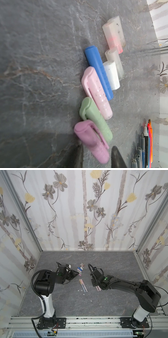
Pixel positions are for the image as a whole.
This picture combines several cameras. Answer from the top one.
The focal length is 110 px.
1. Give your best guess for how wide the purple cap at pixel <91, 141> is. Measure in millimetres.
The purple cap at pixel <91, 141>: about 19 mm.
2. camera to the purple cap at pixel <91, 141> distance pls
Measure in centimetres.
I'd say 9.3 cm.
